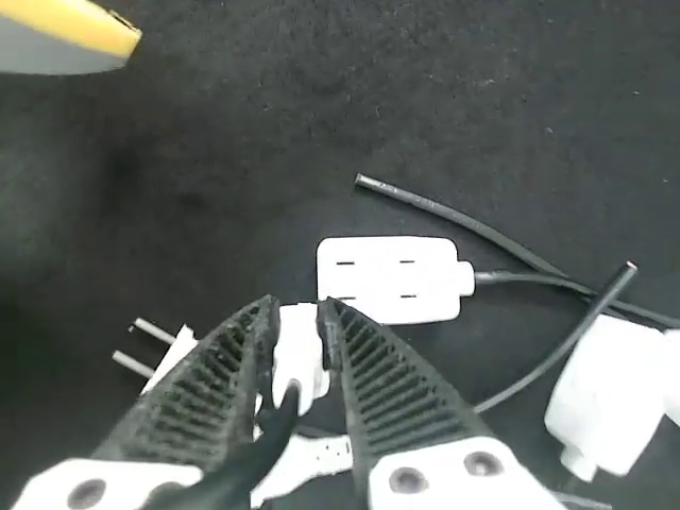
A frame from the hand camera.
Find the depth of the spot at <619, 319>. Its depth is about 6.9 inches.
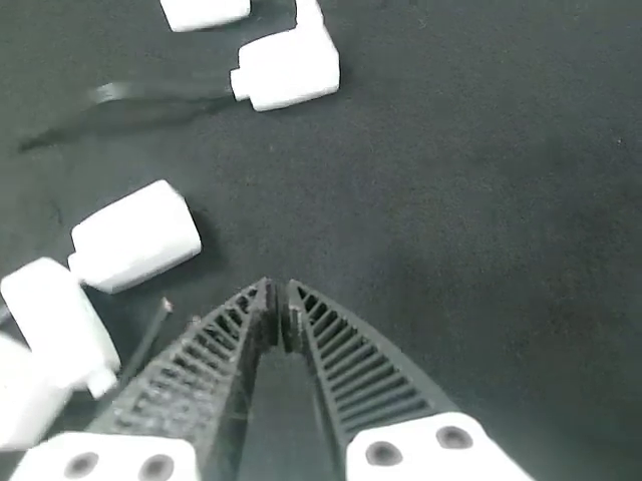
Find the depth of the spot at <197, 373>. Its depth is about 3.7 inches.
